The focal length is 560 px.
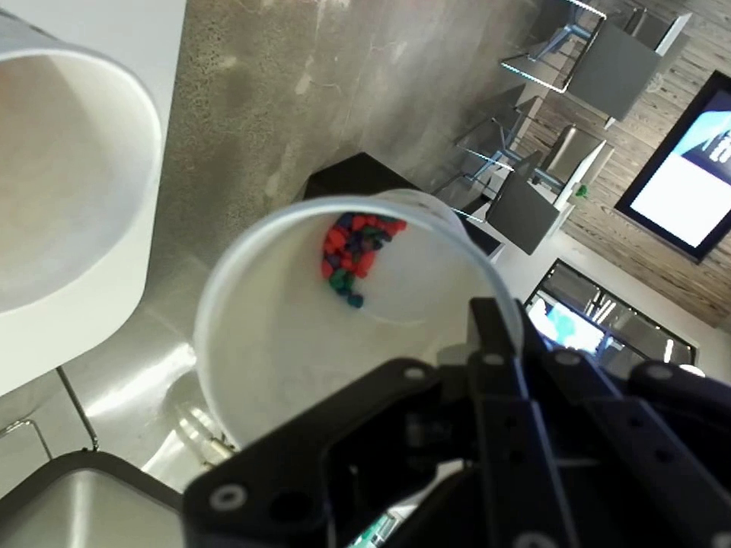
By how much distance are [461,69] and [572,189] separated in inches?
51.50

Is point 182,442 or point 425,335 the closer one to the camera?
point 425,335

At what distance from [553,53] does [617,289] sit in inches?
71.05

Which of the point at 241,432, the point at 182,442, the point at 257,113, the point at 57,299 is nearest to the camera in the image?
the point at 241,432

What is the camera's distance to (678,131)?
3615mm

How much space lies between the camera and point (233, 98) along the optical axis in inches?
56.77

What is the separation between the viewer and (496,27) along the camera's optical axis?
2603 mm

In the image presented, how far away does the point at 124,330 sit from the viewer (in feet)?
5.498

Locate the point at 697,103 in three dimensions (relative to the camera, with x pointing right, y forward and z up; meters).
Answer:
(2.139, 3.502, 1.101)

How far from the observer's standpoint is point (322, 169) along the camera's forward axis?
206.0 cm

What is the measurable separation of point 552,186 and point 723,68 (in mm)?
1255

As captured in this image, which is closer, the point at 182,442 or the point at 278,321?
the point at 278,321

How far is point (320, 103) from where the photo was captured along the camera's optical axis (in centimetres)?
178.0

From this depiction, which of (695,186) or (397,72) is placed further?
(695,186)

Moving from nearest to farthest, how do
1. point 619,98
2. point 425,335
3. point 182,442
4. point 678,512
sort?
1. point 678,512
2. point 425,335
3. point 182,442
4. point 619,98

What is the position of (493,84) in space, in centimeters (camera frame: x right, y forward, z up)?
(70.1, 303.9, 104.3)

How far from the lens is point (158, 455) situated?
2.404m

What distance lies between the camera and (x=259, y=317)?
19.5cm

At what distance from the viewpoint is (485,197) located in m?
4.000

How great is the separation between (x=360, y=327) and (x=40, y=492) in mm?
1083

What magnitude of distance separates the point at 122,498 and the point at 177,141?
81.4 centimetres

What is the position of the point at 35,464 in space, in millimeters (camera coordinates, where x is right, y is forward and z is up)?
(-928, 1621, -539)
